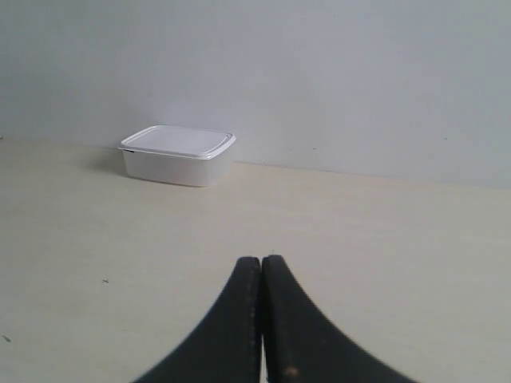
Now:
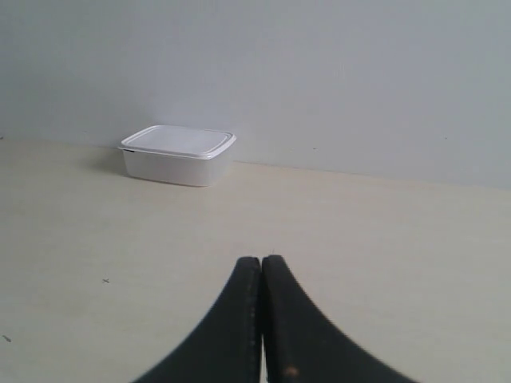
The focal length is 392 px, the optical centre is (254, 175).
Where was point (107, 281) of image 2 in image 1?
[106, 281]
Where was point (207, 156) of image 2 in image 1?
[207, 157]
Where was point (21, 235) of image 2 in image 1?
[21, 236]
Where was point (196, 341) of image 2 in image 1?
on the gripper
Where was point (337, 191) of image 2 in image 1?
[337, 191]
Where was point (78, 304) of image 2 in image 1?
[77, 304]
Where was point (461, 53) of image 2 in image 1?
[461, 54]
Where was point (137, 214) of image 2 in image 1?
[137, 214]
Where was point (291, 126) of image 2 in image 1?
[290, 126]
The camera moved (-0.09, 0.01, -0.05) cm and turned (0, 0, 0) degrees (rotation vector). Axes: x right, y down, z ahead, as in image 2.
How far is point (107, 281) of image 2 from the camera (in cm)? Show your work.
Match in image 1: (106, 281)
Lens distortion: small
Without the rotation = (106, 281) rotated by (0, 0, 0) degrees = (106, 281)
Shift in x = 106 - 107 = -1 px, too small to triangulate
Depth ≈ 45.9 cm
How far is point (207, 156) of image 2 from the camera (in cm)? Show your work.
Match in image 1: (207, 157)
Lens distortion: small
Without the rotation = (207, 157) rotated by (0, 0, 0) degrees = (207, 157)
Shift in y = 157 - 156 = 1 px, too small to triangulate
Depth ≈ 65.2 cm
